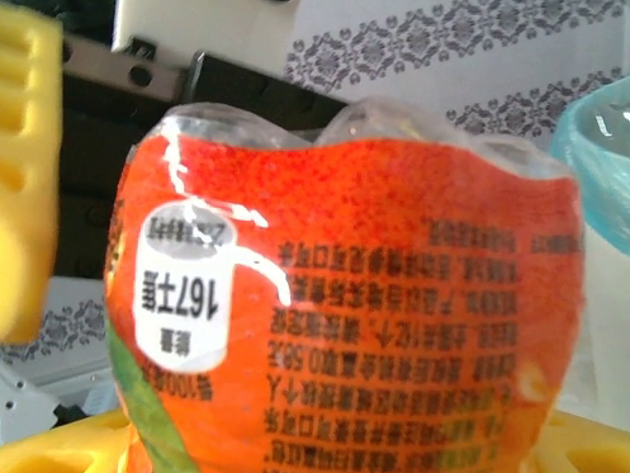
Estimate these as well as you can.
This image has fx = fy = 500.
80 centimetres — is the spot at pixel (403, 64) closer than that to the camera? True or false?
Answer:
true
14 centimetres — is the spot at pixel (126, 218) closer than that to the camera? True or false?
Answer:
true
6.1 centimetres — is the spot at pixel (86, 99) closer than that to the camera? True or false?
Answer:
false
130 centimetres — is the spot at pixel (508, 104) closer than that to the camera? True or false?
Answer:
true
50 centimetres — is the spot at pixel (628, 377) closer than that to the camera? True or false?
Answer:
true
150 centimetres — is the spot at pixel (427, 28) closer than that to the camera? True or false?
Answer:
true
